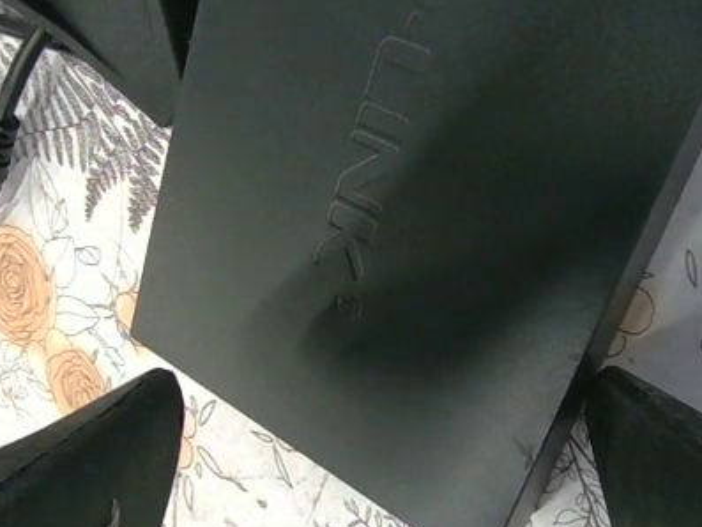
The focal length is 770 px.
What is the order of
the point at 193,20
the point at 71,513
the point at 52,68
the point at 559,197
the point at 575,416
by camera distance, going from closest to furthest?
1. the point at 71,513
2. the point at 559,197
3. the point at 575,416
4. the point at 193,20
5. the point at 52,68

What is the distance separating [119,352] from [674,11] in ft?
0.58

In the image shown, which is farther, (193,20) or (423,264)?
(193,20)

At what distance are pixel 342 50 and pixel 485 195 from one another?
0.04 metres

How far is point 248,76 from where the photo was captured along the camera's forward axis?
15.3 centimetres

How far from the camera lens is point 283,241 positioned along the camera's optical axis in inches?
6.06

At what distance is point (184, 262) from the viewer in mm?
170

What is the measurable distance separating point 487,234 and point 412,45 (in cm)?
3.5

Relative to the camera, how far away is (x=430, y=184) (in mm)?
135

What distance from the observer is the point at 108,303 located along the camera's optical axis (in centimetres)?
22.7

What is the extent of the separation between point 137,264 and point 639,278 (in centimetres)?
13.9

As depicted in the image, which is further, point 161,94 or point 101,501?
point 161,94

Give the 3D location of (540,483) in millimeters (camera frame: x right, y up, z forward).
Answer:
(37, -42, 144)

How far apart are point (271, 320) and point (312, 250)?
1.9 centimetres

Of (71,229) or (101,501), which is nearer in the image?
(101,501)

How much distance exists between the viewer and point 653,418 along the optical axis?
0.11m

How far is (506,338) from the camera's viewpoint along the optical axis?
0.430 ft

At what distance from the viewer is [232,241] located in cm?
16.1

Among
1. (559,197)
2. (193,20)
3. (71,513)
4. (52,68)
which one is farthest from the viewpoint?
(52,68)

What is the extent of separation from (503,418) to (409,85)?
6.1 cm

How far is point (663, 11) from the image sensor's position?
110mm

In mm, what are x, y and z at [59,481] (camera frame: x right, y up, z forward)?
(-36, -27, 96)

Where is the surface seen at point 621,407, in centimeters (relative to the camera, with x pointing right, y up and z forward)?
(4.6, -2.4, 12.6)
